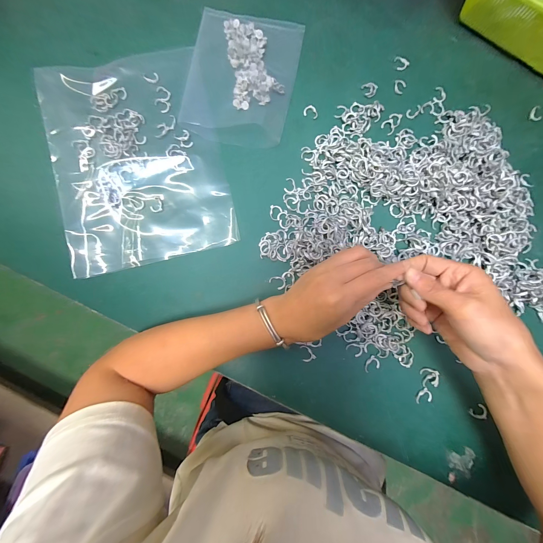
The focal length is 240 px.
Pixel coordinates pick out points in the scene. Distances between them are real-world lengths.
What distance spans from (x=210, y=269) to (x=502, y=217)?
15.12 inches

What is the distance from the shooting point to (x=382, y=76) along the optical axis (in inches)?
13.77

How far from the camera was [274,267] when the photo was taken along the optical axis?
0.321m

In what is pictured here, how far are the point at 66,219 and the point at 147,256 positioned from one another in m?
0.109

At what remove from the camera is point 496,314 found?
0.185m

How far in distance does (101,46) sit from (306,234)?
0.403m

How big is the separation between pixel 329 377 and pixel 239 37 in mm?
488

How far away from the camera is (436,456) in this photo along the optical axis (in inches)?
11.80

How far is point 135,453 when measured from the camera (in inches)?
7.44

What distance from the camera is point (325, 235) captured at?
315mm

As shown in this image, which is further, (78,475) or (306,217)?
(306,217)

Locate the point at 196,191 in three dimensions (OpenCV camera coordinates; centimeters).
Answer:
(-10.4, -11.0, 33.2)

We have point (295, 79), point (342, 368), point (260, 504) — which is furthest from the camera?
point (295, 79)

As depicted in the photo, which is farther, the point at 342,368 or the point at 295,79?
the point at 295,79

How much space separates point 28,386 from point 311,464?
3.511 feet

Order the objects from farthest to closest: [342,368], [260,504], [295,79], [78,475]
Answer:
[295,79]
[342,368]
[260,504]
[78,475]

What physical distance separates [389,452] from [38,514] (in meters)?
0.336

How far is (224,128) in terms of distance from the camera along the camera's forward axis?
0.331m

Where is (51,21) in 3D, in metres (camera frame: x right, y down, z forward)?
(-0.315, -0.358, 0.344)

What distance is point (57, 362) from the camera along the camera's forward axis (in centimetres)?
101.5

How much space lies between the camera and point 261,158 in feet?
1.099

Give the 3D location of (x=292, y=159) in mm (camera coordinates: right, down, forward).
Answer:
(29, -157, 336)
